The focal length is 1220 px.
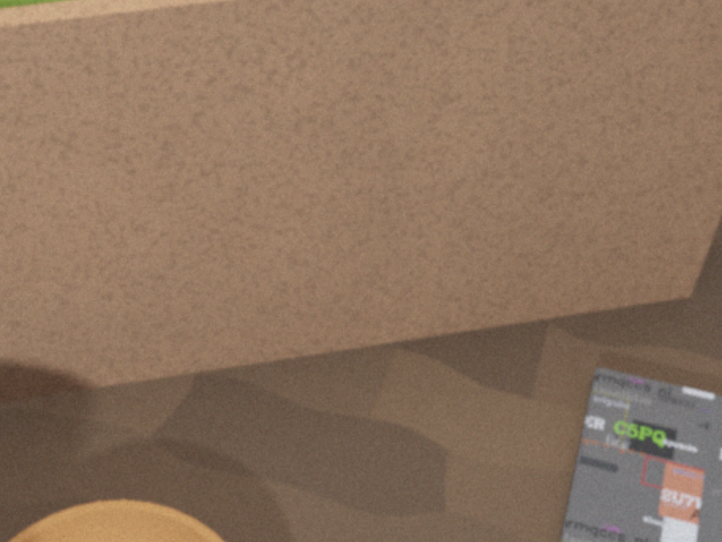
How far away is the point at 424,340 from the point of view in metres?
0.47

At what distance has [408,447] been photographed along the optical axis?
1.451ft

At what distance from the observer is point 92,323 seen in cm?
42.6

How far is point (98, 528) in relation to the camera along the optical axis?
39.4cm

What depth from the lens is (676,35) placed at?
381 mm
